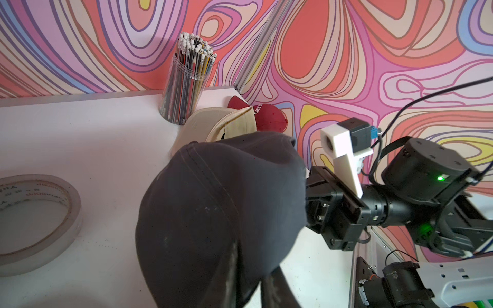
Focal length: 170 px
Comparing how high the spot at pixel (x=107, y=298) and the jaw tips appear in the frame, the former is lower.
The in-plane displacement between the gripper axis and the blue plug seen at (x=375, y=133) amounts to 15.0 cm to the right and 1.4 cm up.
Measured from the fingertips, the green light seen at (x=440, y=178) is 24.7 cm away.
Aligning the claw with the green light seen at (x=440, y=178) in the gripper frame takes 22.3 cm to the right and 2.8 cm down.
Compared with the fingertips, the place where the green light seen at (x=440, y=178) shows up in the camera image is higher.
